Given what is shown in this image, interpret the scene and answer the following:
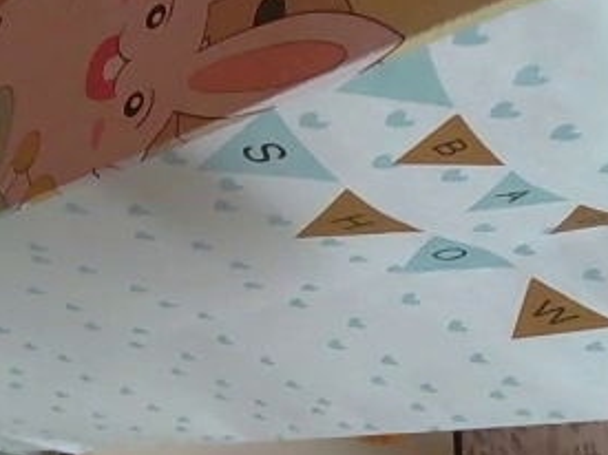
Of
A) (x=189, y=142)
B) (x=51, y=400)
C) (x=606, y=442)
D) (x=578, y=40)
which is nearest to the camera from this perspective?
(x=578, y=40)

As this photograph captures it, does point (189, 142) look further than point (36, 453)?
No

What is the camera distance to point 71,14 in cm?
13.0

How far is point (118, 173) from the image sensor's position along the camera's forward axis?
11.1 centimetres

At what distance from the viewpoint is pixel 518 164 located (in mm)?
102

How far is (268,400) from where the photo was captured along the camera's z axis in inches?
7.72

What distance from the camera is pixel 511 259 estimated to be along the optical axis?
0.405ft

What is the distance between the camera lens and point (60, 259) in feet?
0.454

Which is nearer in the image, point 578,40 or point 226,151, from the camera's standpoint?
point 578,40

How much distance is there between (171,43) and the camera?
0.109 meters

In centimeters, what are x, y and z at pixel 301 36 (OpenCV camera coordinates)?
(0.0, -2.1, 9.3)

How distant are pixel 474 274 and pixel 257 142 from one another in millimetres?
44

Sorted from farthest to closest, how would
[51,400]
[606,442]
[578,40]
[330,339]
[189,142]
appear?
1. [606,442]
2. [51,400]
3. [330,339]
4. [189,142]
5. [578,40]

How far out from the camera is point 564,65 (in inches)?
3.37

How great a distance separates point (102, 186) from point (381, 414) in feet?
0.327

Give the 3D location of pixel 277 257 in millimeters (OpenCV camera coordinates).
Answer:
(-4, 4, 130)

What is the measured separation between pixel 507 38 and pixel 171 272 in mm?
74

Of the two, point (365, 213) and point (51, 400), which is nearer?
point (365, 213)

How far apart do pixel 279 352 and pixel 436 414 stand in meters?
0.040

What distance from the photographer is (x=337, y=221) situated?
11.8cm

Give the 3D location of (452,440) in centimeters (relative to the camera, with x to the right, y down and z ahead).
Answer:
(8.3, 12.2, 50.7)

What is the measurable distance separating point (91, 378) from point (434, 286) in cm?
9.8

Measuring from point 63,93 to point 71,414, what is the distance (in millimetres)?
127
